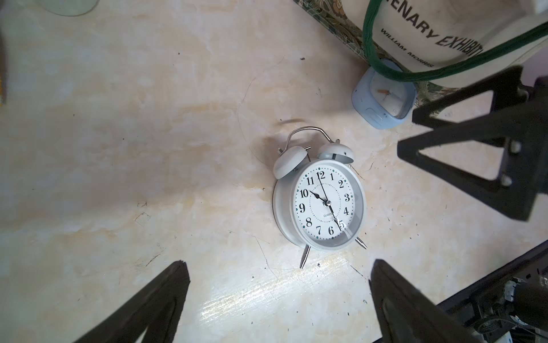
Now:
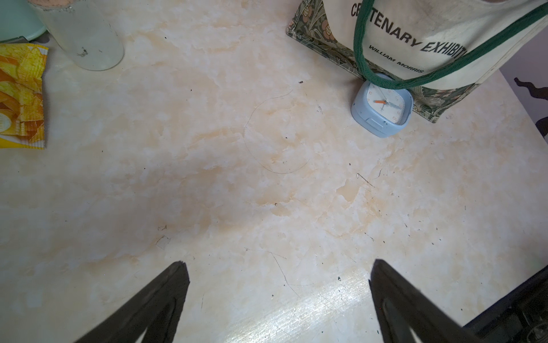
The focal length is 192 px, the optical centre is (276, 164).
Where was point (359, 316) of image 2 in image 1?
[333, 299]
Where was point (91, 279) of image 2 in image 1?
[64, 252]
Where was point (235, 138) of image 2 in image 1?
[226, 115]
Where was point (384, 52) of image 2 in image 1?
[395, 39]
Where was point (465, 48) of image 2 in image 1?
[482, 46]
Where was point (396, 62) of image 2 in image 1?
[407, 51]
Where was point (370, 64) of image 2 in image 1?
[378, 49]
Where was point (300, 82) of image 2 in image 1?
[302, 59]
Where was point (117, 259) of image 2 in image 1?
[92, 233]
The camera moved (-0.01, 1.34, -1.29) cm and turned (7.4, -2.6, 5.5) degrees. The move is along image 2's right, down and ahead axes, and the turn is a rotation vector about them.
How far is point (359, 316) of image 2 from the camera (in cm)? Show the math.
Match in image 1: (333, 299)
Lens distortion: small, but non-square pixels can throw off triangulation
Depth by eye ≈ 24.9 cm
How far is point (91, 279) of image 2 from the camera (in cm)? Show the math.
Match in image 1: (64, 252)
Lens distortion: small, but non-square pixels can throw off triangulation
Depth by eye ≈ 20.1 cm
